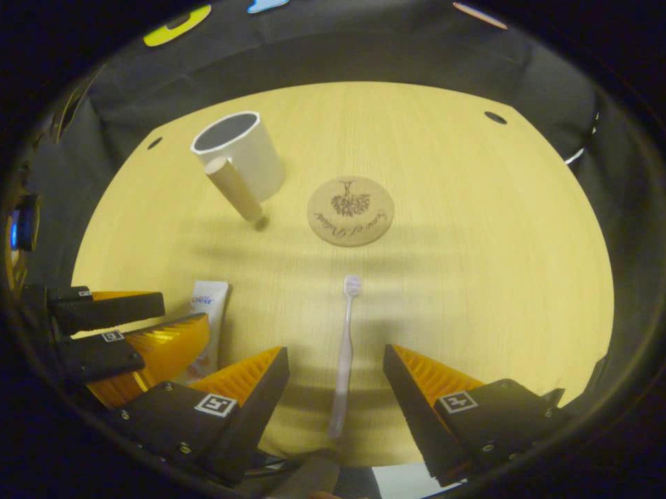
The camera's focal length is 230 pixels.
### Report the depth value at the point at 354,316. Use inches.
around 6.3 inches

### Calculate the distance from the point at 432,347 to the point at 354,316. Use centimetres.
around 6.7 centimetres

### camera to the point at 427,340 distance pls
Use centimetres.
around 14.4 centimetres

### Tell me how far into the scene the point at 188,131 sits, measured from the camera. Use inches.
around 14.2 inches

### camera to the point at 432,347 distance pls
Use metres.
around 0.140 metres

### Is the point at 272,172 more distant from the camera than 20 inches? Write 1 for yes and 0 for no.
0

